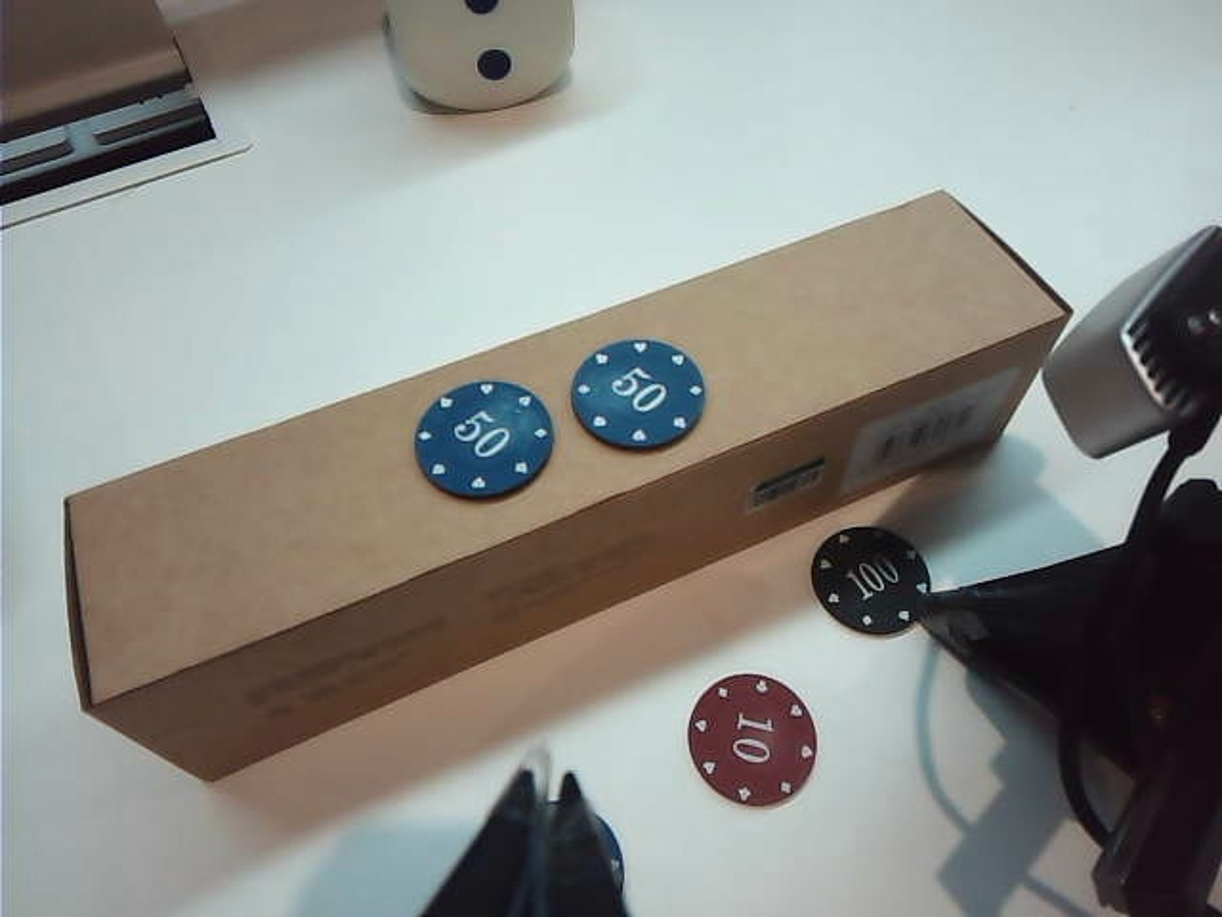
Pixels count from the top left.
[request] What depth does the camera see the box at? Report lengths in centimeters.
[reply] 24 centimetres.
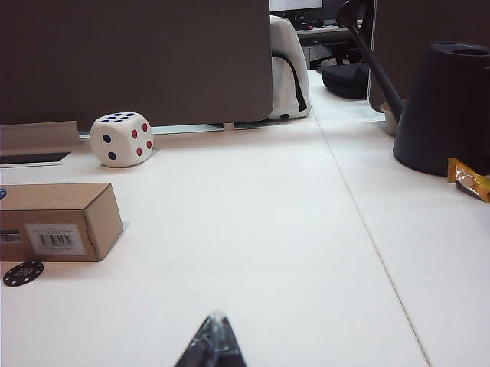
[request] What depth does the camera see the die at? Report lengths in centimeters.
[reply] 60 centimetres.
